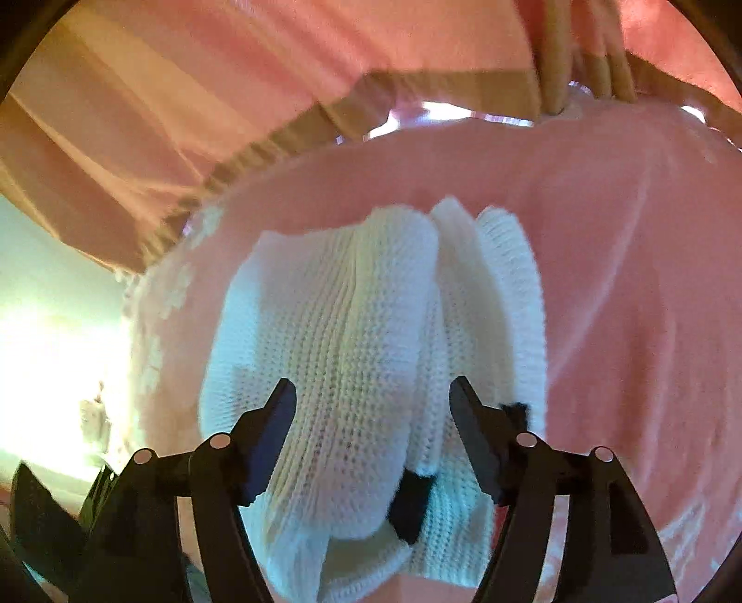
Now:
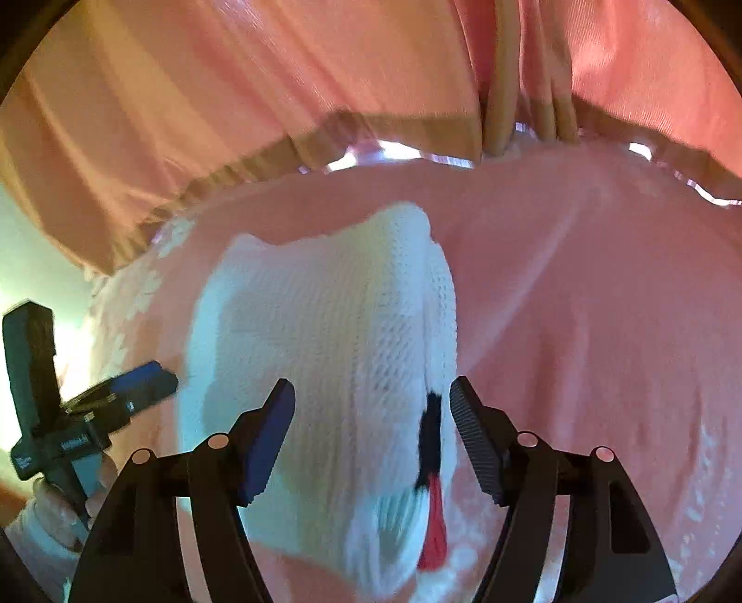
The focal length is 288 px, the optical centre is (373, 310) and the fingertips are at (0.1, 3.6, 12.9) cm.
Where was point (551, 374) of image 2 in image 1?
[643, 368]
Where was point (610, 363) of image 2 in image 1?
[697, 356]
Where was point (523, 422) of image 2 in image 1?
[614, 424]
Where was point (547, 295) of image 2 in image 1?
[632, 275]
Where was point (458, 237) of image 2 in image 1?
[530, 206]
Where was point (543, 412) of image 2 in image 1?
[635, 411]
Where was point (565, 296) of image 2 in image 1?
[655, 277]
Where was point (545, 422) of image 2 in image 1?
[636, 423]
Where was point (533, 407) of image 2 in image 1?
[625, 406]
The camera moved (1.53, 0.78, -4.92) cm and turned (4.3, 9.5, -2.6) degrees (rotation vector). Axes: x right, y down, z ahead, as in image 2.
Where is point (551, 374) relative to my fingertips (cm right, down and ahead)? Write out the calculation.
Match in image 1: (643, 368)
Lens distortion: too large to triangulate
Depth ≈ 21.7 cm
Right of the camera ≈ 15.9 cm
Down from the camera ≈ 5.7 cm
Offset = (right, down, depth) − fingertips = (15.9, 5.7, 21.7) − (0.1, 3.6, 12.9) = (15.8, 2.1, 8.8) cm
If I closed now, would that point be between the fingertips? no
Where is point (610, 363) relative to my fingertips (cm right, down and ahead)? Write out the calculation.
Match in image 1: (697, 356)
Lens distortion: too large to triangulate
Depth ≈ 20.6 cm
Right of the camera ≈ 23.1 cm
Down from the camera ≈ 5.2 cm
Offset = (right, down, depth) − fingertips = (23.1, 5.2, 20.6) − (0.1, 3.6, 12.9) = (23.0, 1.6, 7.7) cm
If I closed now, would that point be between the fingertips? no
